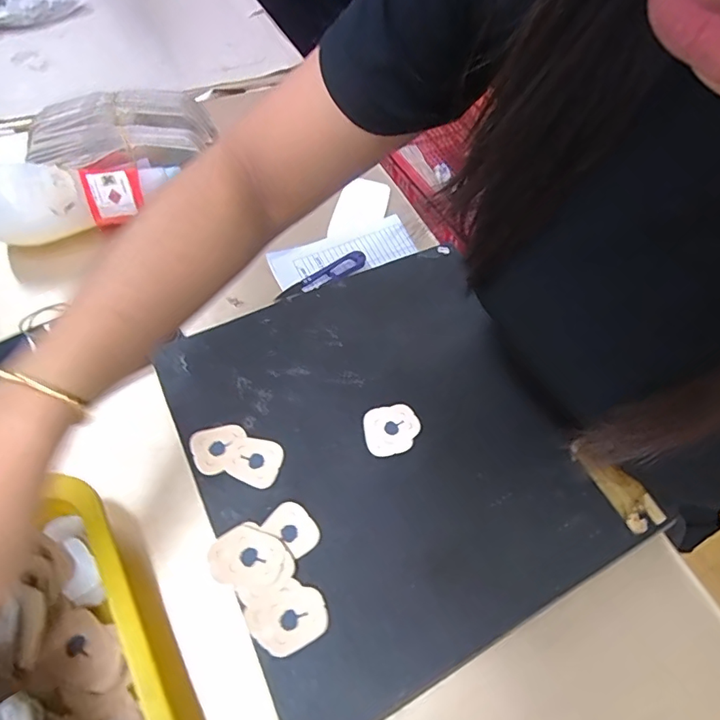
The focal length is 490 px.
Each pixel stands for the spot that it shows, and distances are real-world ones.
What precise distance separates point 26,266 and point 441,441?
417 millimetres

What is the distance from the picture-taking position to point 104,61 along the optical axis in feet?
2.06

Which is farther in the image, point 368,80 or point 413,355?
point 413,355

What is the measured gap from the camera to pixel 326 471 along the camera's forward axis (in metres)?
0.36

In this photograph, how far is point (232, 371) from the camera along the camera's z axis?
1.301 ft

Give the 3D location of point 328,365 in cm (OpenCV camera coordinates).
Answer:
(-2.5, 0.5, 40.7)

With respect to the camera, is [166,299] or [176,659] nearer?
[166,299]

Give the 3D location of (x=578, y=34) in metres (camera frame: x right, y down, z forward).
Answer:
(0.077, -0.114, 0.170)

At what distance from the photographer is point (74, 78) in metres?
0.60

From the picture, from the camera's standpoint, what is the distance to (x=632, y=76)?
176 mm

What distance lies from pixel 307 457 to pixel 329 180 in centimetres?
19.6

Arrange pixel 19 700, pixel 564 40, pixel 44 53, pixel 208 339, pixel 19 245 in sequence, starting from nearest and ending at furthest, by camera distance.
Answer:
1. pixel 564 40
2. pixel 19 700
3. pixel 208 339
4. pixel 19 245
5. pixel 44 53

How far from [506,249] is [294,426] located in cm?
20.4

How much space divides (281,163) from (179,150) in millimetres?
253

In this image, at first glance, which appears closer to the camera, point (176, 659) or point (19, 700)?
point (19, 700)

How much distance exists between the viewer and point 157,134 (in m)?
0.50

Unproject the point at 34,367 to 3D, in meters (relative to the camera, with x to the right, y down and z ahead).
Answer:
(-0.158, 0.004, 0.242)

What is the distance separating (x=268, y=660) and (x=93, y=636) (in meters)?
0.11

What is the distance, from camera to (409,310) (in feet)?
1.47

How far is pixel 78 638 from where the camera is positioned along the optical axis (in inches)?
11.89

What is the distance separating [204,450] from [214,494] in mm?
33

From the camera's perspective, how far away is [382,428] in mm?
379

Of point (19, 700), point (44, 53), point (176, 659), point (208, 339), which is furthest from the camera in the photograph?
point (44, 53)
